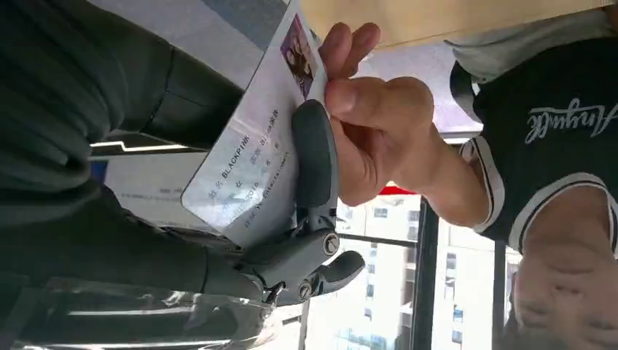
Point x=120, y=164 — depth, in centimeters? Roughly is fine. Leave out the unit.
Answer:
438
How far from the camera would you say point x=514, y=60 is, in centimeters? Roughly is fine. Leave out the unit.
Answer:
68
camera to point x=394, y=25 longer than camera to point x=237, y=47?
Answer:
nope
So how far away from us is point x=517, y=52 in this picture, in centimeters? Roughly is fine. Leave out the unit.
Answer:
66
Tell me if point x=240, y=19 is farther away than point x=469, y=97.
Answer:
yep
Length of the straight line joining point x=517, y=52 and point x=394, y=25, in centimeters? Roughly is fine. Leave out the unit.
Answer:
35
